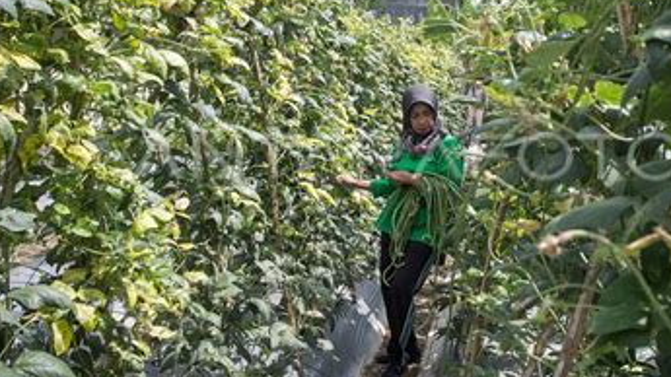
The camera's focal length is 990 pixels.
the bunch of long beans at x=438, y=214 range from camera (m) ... 4.82
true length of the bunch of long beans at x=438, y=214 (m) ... 0.57
